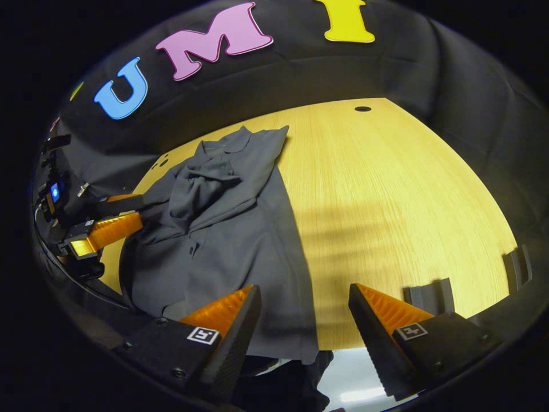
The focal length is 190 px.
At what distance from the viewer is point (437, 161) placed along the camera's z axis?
0.24 metres

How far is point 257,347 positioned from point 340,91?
0.79 m

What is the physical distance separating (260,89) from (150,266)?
0.67m

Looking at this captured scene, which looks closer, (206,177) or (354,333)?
(354,333)

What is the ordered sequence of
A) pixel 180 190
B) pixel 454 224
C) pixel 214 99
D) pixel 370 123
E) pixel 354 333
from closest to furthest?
pixel 354 333 → pixel 454 224 → pixel 180 190 → pixel 370 123 → pixel 214 99

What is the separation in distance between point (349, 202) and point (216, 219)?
22.1cm

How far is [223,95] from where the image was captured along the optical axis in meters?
0.53

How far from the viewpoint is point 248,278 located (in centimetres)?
21.7

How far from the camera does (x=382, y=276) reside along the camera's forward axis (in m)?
0.17

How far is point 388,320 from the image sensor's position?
70 millimetres

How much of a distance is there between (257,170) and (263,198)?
2.72 inches

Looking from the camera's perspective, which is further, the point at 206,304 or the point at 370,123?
the point at 370,123

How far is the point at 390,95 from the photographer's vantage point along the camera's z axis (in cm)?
46.9

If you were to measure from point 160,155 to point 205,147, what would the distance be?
17.97 inches

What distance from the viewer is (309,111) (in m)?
0.55

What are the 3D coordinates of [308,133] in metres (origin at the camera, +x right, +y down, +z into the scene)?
(0.084, -0.216, 0.441)

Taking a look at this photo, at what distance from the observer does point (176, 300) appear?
22.7 centimetres

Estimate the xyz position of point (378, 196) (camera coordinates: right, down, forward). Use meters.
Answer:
(0.154, -0.017, 0.241)

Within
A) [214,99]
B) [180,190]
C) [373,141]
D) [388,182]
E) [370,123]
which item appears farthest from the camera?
[214,99]

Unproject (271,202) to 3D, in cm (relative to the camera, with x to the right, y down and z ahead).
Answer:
(-0.5, -0.7, 30.3)

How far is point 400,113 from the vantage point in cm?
39.3

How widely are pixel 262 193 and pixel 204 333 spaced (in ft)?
0.91
